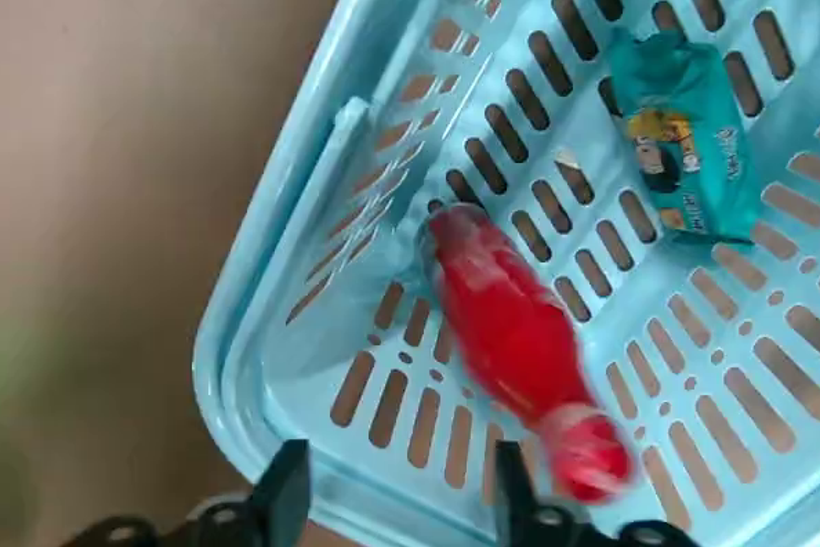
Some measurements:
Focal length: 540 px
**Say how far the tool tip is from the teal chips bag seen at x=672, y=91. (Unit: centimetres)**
My estimate: 21.6 centimetres.

